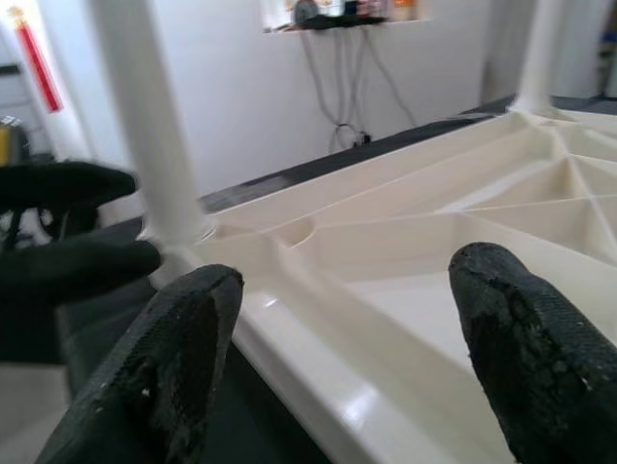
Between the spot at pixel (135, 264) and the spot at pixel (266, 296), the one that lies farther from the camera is the spot at pixel (266, 296).
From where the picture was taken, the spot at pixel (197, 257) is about 23.9 centimeters away.
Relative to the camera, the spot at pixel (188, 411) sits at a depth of 7.0 centimeters.
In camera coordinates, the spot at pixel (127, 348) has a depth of 6.5 centimeters.
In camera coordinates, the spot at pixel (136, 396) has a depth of 6.1 centimeters.
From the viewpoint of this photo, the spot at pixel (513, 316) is 7.0 centimeters away.
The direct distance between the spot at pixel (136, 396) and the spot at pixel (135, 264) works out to 12.3 centimeters.
